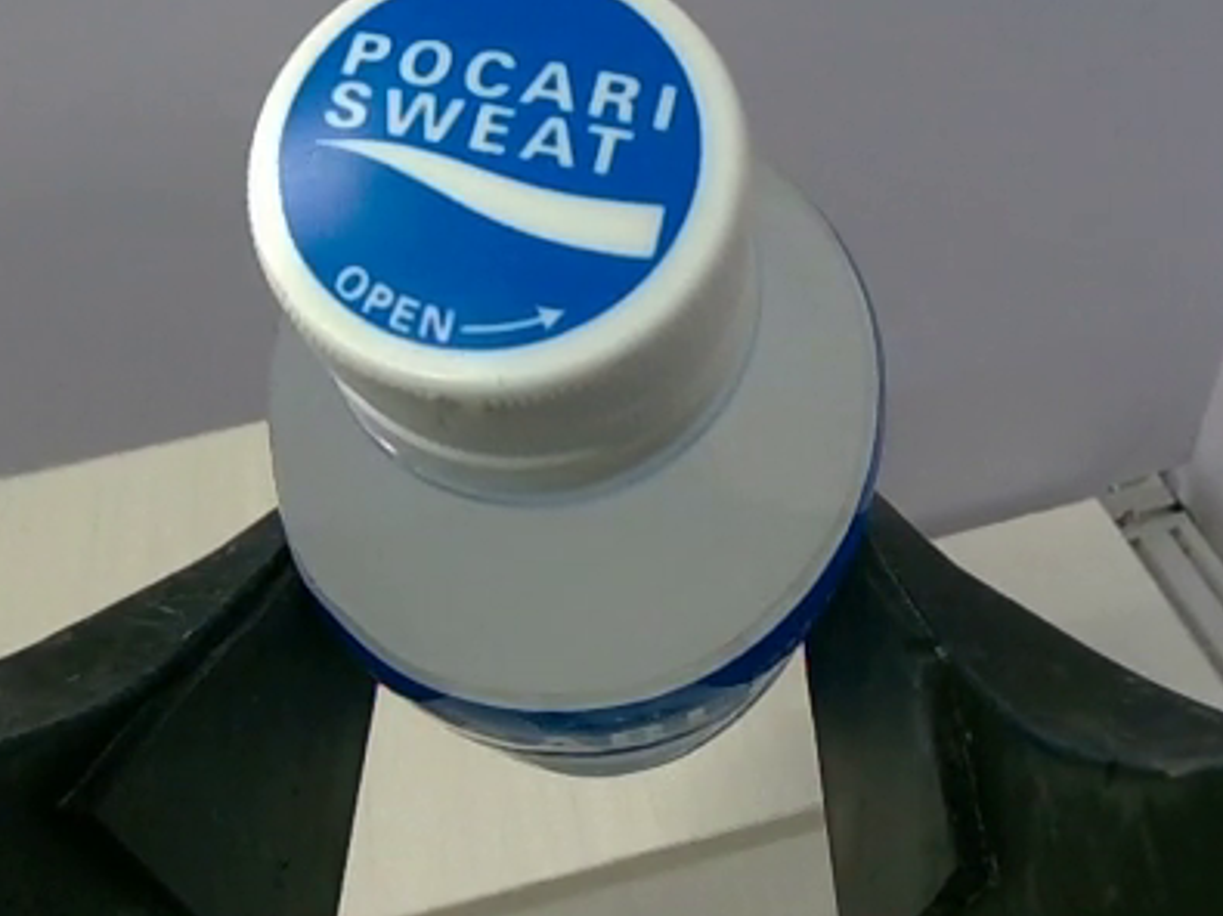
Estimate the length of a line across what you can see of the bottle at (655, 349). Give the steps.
True size ≈ 5.4 cm
Edges: (270, 387), (874, 329)
Size in pixels = √((874 - 270)² + (387 - 329)²) = 607 px
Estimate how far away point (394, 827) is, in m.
0.34
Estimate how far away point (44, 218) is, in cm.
52.1
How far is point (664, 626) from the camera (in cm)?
9.9
